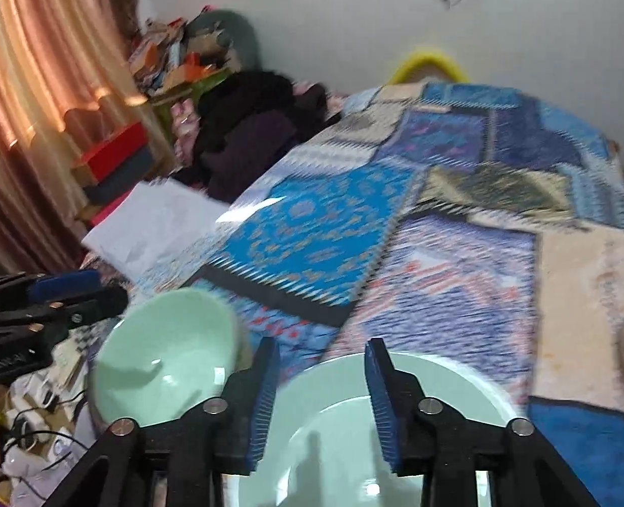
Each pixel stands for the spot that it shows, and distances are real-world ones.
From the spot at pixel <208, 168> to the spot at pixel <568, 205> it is seventy centimetres.
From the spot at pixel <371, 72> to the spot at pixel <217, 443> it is one hundred sixty centimetres.
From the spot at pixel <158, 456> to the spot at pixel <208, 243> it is forty-three centimetres.
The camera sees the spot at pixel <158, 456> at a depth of six centimetres.
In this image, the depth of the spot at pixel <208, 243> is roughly forty-six centimetres.
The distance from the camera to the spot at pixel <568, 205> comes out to thirty-three centimetres.
